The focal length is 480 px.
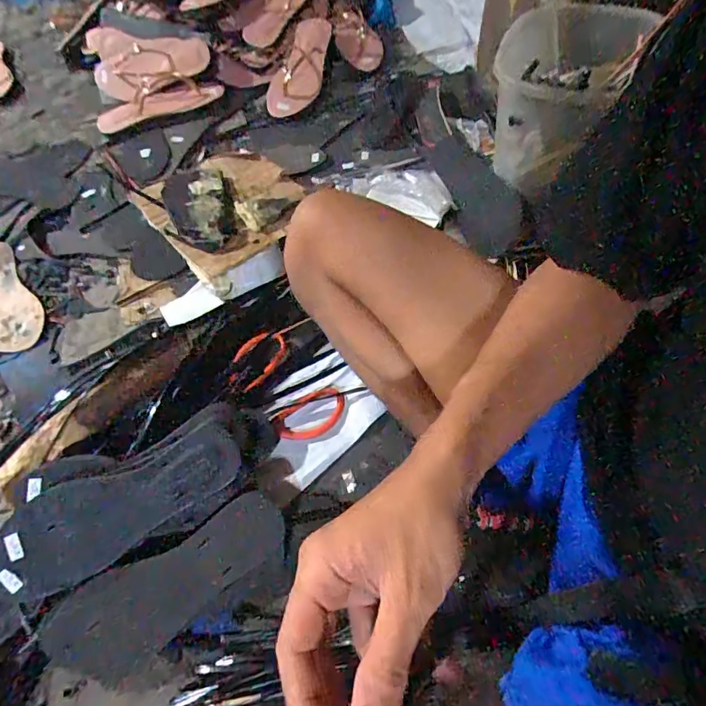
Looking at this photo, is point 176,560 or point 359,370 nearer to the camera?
point 359,370

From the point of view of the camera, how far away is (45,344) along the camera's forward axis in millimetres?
668

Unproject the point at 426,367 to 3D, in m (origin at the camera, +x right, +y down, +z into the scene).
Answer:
(0.066, 0.013, 0.429)

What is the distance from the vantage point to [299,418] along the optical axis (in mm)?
600

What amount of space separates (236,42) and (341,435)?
85.6 cm

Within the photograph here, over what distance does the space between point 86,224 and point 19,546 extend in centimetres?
51.3

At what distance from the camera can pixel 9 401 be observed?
2.084 feet

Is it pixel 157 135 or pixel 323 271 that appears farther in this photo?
pixel 157 135

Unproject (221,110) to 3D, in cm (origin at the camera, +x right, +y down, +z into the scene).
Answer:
(-26.0, -48.1, 94.1)

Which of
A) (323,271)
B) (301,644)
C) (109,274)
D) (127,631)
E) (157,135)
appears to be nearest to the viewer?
(301,644)

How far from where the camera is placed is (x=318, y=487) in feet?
1.849

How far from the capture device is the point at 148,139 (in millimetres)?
870

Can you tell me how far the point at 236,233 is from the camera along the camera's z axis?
24.83 inches

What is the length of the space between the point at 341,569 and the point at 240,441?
1.179ft

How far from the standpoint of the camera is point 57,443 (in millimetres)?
562

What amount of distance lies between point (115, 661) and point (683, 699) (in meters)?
0.488

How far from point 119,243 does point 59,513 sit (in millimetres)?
418

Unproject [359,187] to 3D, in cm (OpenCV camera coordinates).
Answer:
(1.0, -27.2, 77.9)

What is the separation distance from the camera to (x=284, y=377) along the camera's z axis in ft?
2.031

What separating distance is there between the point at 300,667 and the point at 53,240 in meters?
0.765

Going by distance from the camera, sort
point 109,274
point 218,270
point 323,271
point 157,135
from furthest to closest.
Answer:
point 157,135, point 109,274, point 218,270, point 323,271

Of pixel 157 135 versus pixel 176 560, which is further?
pixel 157 135

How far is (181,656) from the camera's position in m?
0.495
